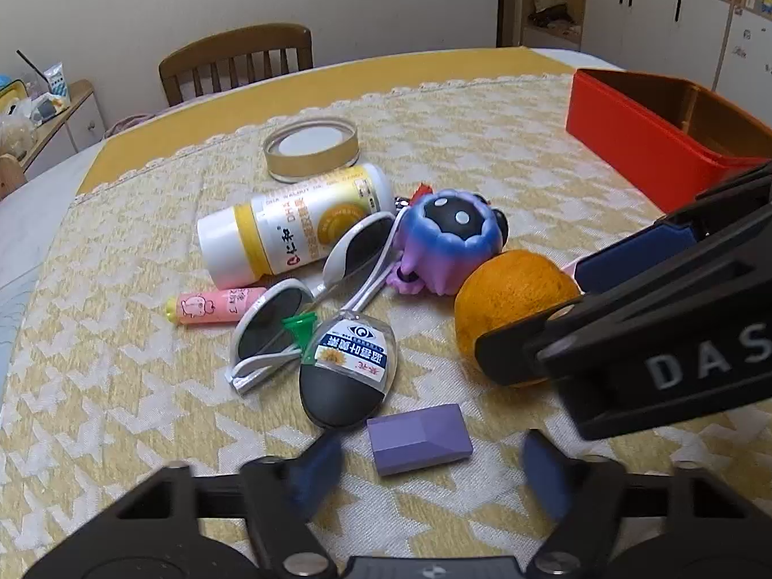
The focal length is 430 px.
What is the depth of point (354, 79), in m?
0.463
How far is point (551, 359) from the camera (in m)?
0.079
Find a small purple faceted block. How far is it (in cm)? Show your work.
Location: (431, 435)
Edges: (372, 448), (466, 429)
Apparent size = sqrt((466 - 372)**2 + (448 - 429)**2) = 96 px
Actual size ~ 3.6 cm
Depth = focal length * actual size / apparent size = 430 * 3.6 / 96 = 16.1 cm
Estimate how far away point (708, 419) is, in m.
0.169
